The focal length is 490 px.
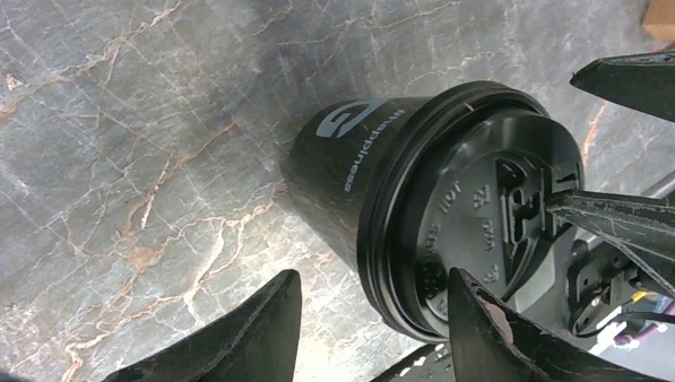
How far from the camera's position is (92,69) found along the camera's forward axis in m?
0.184

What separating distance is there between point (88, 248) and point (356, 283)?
131mm

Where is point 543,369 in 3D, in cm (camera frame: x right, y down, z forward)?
(3.2, 2.8, 7.3)

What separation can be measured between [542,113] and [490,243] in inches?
1.83

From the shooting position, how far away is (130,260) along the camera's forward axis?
0.675 ft

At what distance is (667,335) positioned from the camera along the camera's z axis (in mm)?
493

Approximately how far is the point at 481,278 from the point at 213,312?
0.130 metres

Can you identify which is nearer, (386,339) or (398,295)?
(398,295)

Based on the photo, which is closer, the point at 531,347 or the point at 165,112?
the point at 531,347

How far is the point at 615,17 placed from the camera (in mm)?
320

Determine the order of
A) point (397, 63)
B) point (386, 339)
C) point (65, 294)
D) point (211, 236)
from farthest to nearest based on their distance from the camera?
point (386, 339), point (397, 63), point (211, 236), point (65, 294)

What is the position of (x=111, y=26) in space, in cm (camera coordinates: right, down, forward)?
(-8.0, -5.8, 18.4)

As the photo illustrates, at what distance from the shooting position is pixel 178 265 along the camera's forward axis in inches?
8.51

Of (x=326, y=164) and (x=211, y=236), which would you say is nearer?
(x=326, y=164)

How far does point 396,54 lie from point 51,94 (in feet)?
0.485

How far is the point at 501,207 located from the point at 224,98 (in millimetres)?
121

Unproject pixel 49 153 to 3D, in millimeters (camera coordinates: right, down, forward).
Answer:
(-103, -13, 184)

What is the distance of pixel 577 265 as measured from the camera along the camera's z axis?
36.6cm

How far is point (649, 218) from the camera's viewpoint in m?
0.125

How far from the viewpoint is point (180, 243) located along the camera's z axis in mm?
214

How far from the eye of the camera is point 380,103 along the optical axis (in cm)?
18.7

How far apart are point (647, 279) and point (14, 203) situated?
0.443m

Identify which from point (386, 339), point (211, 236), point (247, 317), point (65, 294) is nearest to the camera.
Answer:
point (247, 317)
